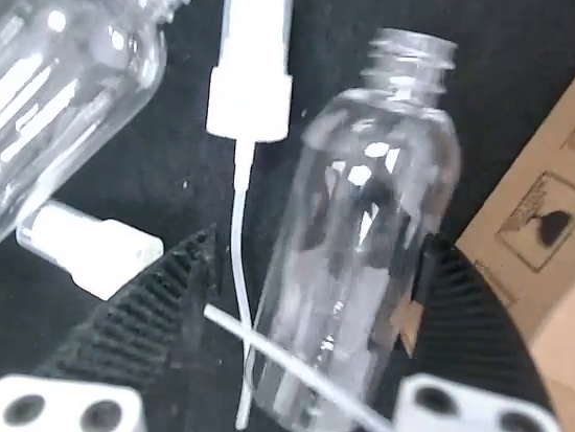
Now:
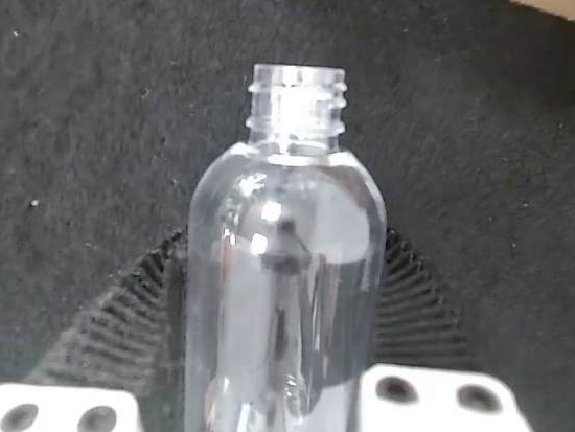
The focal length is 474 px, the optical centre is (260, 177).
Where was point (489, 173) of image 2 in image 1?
out of view
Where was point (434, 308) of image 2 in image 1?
on the gripper
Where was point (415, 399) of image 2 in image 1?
on the gripper
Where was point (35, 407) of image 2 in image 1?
on the gripper
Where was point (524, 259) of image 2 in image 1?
out of view
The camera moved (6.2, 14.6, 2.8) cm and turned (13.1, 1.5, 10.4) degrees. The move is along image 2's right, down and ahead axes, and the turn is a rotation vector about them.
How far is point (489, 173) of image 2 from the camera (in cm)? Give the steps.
Same point in image 1: out of view, so can't triangulate
Depth ≈ 14.1 cm
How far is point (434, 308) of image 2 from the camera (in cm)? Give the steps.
Same point in image 1: it moves with the camera, so can't triangulate
Depth ≈ 9.6 cm
